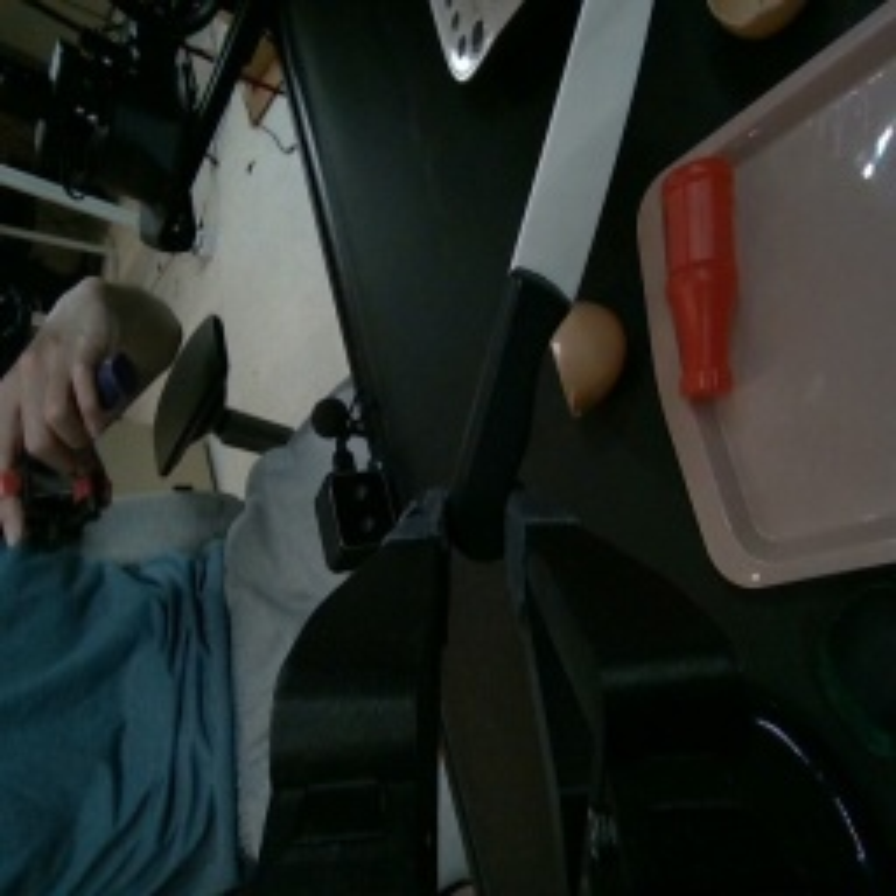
From this vantage point, how far off is the pink tray? -> 8 inches
To pick up the egg at (x=589, y=344), how wide is it across? -> 1 inch
Which has the lower depth value, the handle at (x=495, y=439) or the egg at (x=589, y=344)? -> the handle
